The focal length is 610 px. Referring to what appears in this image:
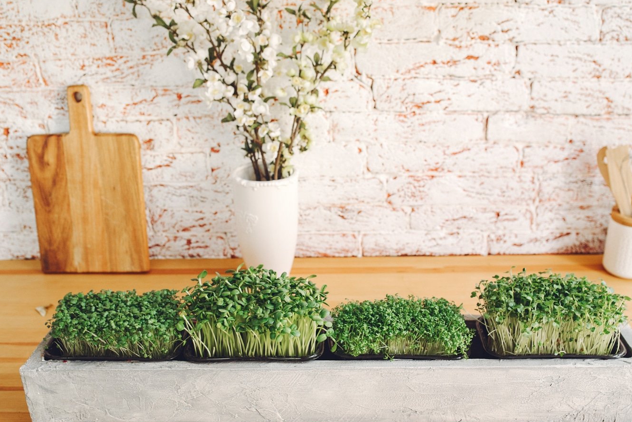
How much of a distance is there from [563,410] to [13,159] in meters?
1.47

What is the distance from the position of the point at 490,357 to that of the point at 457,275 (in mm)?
519

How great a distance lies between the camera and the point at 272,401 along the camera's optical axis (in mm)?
1076

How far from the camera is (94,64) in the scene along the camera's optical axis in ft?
5.18

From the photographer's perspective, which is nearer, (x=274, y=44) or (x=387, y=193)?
(x=274, y=44)

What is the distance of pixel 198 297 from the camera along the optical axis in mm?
1107

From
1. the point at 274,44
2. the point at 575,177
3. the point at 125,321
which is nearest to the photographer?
the point at 125,321

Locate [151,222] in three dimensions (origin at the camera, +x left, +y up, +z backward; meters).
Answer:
(0.46, -0.03, -1.72)

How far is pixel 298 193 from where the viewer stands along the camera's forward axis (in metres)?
1.67

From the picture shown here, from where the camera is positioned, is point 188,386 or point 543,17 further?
point 543,17

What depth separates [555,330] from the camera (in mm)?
1083

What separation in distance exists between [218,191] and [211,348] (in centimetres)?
66

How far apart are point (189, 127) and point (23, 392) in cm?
74

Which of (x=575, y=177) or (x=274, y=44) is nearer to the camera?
(x=274, y=44)

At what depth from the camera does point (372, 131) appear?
1.61 meters

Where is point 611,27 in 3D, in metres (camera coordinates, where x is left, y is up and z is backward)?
(-0.73, 0.45, -1.51)

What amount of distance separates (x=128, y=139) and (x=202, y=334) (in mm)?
695

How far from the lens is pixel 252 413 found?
1.09 metres

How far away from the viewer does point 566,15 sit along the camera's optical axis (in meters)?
1.50

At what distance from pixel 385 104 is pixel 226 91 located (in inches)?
16.5

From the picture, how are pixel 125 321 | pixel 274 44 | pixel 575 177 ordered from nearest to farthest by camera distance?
pixel 125 321
pixel 274 44
pixel 575 177

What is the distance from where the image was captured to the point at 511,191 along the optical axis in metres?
1.66

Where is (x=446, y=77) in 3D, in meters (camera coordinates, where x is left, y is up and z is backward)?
(-0.33, 0.34, -1.56)
